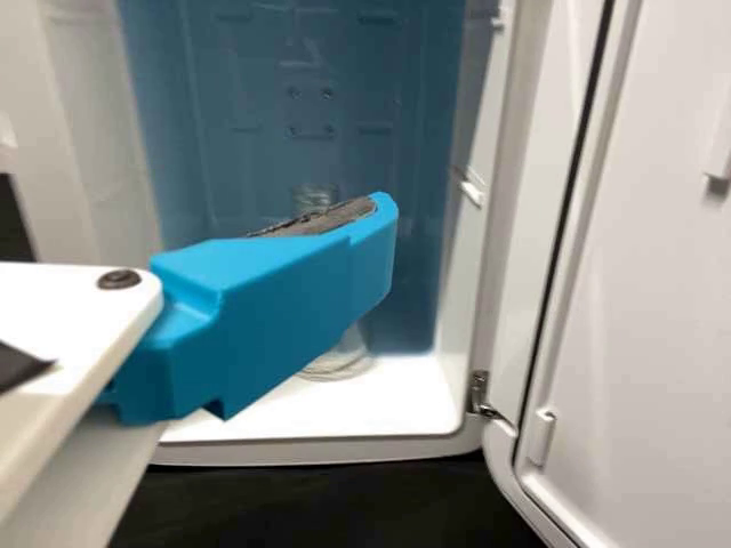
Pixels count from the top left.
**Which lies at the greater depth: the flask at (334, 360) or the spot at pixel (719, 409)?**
the flask at (334, 360)

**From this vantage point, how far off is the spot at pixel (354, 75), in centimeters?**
41.7 centimeters

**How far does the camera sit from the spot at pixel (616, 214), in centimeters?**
21.4 centimeters

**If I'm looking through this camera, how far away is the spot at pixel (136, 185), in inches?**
12.5 inches

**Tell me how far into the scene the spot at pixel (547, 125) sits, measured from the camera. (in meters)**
0.233 meters

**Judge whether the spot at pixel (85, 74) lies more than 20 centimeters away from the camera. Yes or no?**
yes

